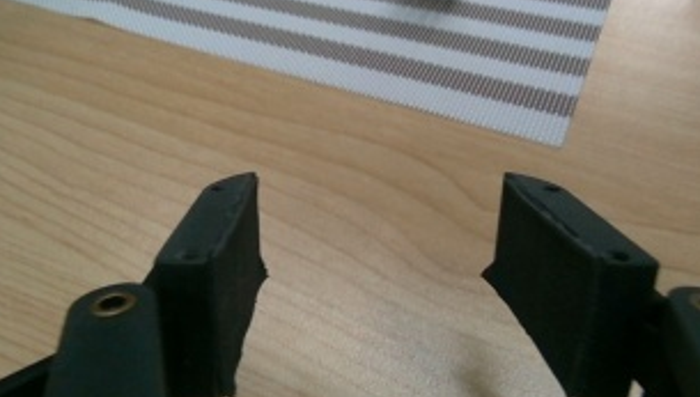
Q: camera to pixel 14,324 distance pls
Answer in a sentence.
A: I'd estimate 0.147 m.
Q: Estimate the distance between the camera and pixel 547,196. Tell me briefly.
A: Close to 0.088 m.
Q: In this picture, how far from the camera is pixel 611,382? Tell me briefly.
A: Close to 0.074 m.
Q: What is the depth separation between pixel 568,193 and pixel 476,299, the farther of the two? Answer in a sentence.
A: It's 0.052 m farther away.
